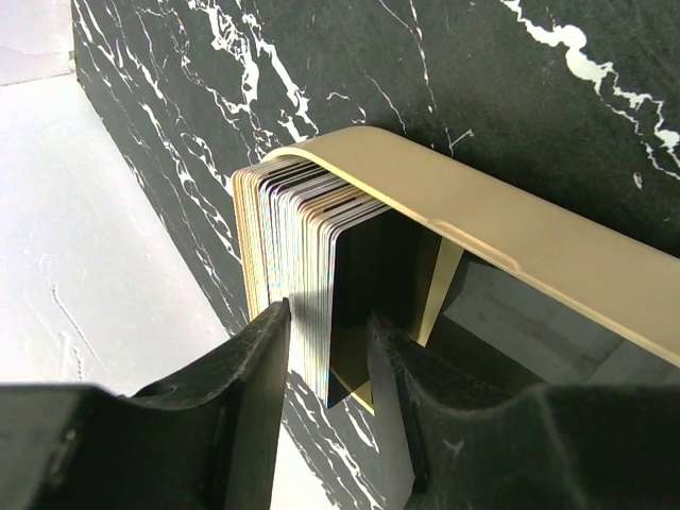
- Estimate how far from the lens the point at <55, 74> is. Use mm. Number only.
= 439
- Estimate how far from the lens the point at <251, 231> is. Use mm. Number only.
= 153
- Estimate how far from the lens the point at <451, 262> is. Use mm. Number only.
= 159
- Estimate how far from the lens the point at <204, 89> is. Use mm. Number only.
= 251
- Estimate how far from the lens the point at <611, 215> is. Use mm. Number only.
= 115
